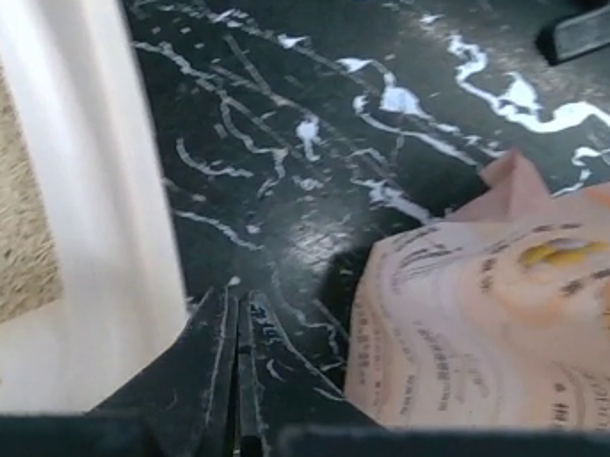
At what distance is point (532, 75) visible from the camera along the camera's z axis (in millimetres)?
361

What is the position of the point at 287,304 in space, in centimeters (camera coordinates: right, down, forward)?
(-0.9, 3.7, 34.0)

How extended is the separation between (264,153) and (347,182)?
44 mm

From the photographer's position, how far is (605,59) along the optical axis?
36.5 centimetres

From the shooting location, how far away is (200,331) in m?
0.114

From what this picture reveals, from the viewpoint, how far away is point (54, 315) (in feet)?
0.807

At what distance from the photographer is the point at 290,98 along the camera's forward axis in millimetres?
348

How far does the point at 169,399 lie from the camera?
0.280 ft

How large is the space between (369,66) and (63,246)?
19.2 centimetres

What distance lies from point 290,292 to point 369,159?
7.7cm

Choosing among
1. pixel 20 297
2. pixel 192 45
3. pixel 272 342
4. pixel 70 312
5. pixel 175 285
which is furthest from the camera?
pixel 192 45

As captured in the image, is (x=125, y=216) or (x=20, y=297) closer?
(x=125, y=216)

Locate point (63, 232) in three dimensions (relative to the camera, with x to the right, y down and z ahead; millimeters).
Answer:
(-80, 1, 224)

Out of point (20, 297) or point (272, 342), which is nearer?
point (272, 342)

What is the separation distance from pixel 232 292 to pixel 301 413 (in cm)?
25.8

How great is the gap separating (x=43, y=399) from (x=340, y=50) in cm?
21.9

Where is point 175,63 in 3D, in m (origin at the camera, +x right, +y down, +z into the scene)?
(-0.066, -0.083, 0.344)

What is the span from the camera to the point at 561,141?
1.181 ft

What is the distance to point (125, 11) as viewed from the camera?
13.51 inches

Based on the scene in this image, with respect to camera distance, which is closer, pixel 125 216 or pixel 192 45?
pixel 125 216

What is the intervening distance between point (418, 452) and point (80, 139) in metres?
0.208

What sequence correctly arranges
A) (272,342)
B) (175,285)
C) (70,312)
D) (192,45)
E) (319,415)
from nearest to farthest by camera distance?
1. (319,415)
2. (272,342)
3. (70,312)
4. (175,285)
5. (192,45)

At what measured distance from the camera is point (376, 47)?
354 millimetres
